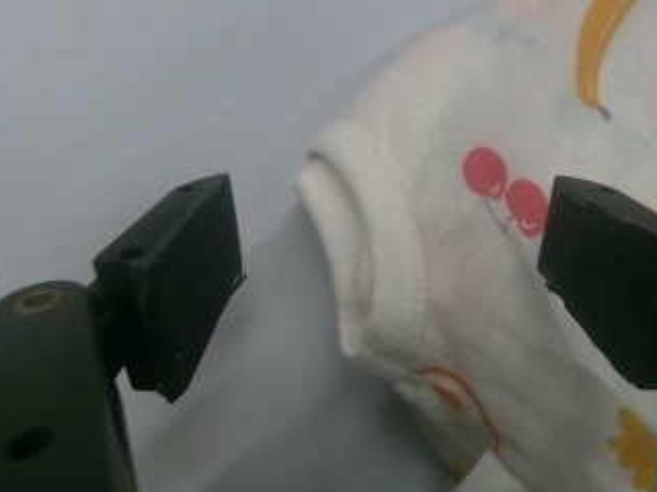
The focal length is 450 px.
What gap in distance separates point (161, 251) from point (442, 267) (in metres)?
0.053

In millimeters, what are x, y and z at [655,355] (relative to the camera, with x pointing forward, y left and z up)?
(73, -57, -19)

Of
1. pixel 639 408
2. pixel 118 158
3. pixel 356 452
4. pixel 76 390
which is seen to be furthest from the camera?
pixel 118 158

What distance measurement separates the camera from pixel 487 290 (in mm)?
91

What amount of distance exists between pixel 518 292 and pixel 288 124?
79mm

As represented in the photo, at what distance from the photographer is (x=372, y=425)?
0.108 m

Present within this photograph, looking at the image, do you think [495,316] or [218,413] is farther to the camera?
[218,413]

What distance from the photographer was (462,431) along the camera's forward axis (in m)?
0.082

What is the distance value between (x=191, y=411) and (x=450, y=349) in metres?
0.065

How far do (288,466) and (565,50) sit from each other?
0.427 feet

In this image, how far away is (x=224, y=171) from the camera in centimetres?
12.6

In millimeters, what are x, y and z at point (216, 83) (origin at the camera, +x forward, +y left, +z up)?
(134, 33, 49)

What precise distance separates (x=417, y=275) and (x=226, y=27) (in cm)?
10.4

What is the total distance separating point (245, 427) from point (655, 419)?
0.283 ft

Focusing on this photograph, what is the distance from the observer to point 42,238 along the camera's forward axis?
0.122 meters

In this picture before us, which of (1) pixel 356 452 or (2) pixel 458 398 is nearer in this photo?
(2) pixel 458 398

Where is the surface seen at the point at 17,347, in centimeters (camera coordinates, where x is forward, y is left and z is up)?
(6.4, 4.3, -1.4)

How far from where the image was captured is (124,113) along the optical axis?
132mm

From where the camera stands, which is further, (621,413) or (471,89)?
(471,89)

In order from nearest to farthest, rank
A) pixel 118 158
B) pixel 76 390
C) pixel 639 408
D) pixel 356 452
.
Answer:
1. pixel 76 390
2. pixel 639 408
3. pixel 356 452
4. pixel 118 158

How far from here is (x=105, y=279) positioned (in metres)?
0.076

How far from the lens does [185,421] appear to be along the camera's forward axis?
0.356ft

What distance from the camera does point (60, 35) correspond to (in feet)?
0.458
